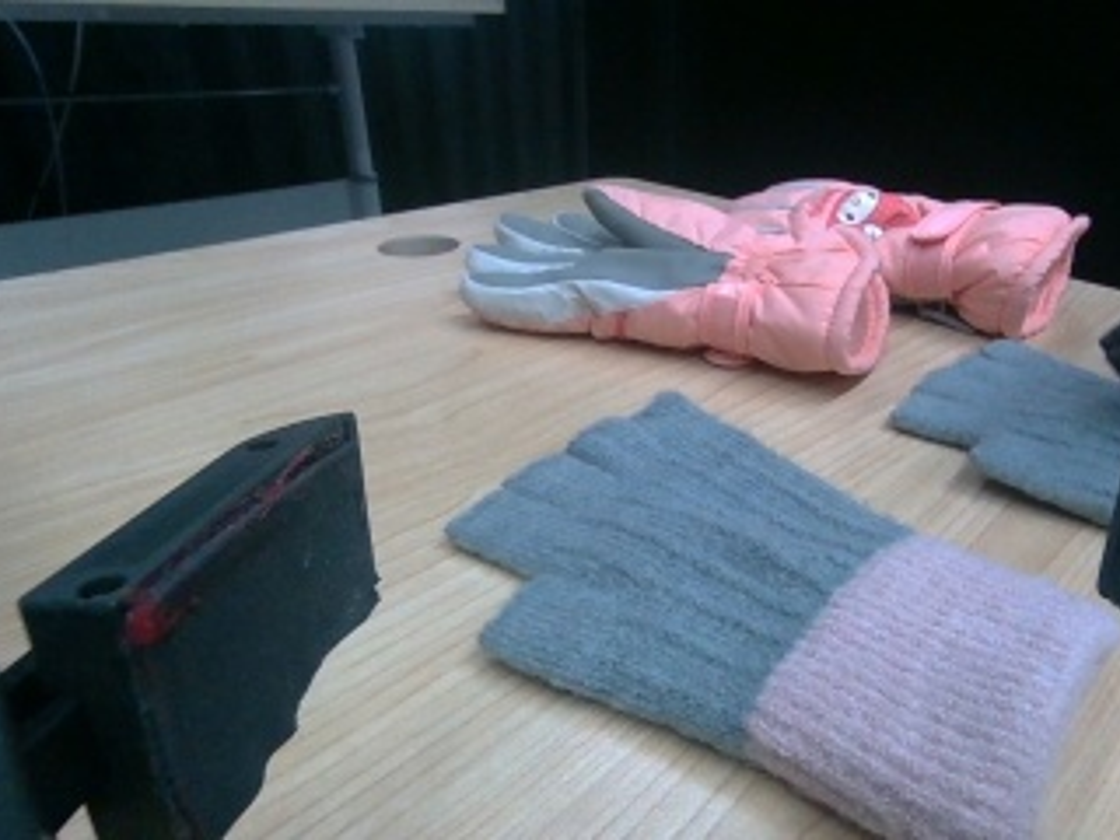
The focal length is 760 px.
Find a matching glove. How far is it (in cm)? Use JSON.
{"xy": [1044, 421], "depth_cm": 26.6}
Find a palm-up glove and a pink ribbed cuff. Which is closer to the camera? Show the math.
Palm-up glove: pixel (733, 603), depth ≈ 17.9 cm
Pink ribbed cuff: pixel (918, 698), depth ≈ 14.7 cm
Comparison: 14.7 < 17.9
Closer: pink ribbed cuff
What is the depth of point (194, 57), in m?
1.016
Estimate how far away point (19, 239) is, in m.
1.036
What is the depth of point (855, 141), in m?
0.771
